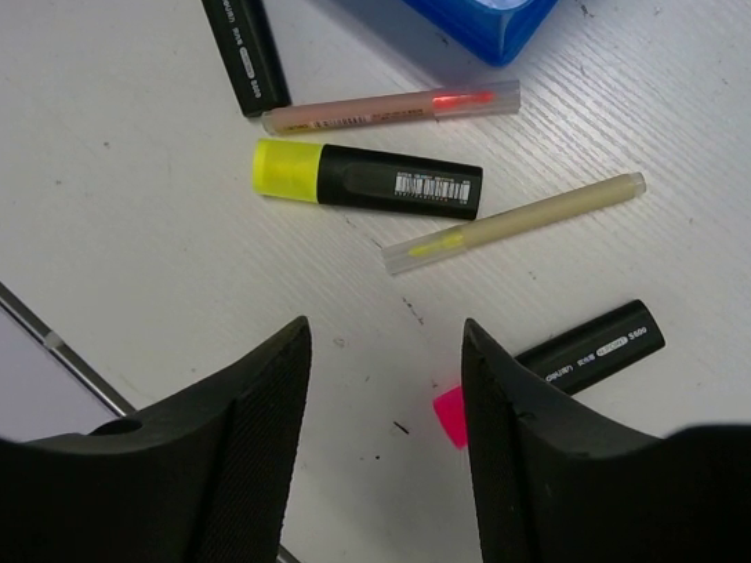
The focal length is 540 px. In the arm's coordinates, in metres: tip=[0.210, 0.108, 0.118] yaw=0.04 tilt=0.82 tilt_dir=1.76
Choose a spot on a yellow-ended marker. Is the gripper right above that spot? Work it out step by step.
Yellow-ended marker: at (442, 244)
Spot straight below the gripper: (430, 286)
Offset right in the image ≈ 0.006 m
Offset up in the image ≈ 0.021 m
Image right, in the arm's axes = (cos(yaw), sin(yaw)) = (cos(0.04), sin(0.04)) = (0.999, 0.040)
Image up, in the arm's axes = (-sin(yaw), cos(yaw)) = (-0.040, 0.999)
Move = offset right * image right + offset up * image up = 0.006 * (0.999, 0.040) + 0.021 * (-0.040, 0.999) = (0.005, 0.021) m
Target = tip + move = (0.210, 0.108) + (0.005, 0.021) = (0.215, 0.129) m
Distance to move = sqrt(0.005^2 + 0.021^2) = 0.022 m
Lined up (within 0.02 m)? 0.022 >= 0.02, so no
